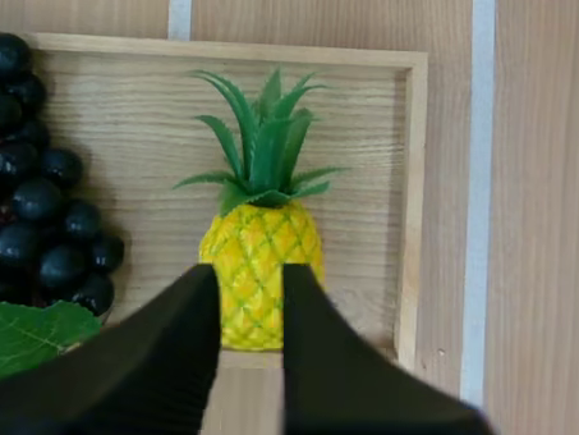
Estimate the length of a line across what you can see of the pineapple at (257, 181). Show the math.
True size ≈ 12.4 cm
Edge pixels: (233, 349), (273, 72)
Size in pixels = sqrt((273 - 233)^2 + (349 - 72)^2) = 280 px
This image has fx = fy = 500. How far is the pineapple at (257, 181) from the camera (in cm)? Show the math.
Distance = focal length * true size / size in pixels = 500 * 12.4 / 280 = 22.1 cm
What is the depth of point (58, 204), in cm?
22.8
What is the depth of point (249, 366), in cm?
25.4
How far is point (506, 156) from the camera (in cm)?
26.8
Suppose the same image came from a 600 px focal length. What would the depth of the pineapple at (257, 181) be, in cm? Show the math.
Distance = focal length * true size / size in pixels = 600 * 12.4 / 280 = 26.6 cm
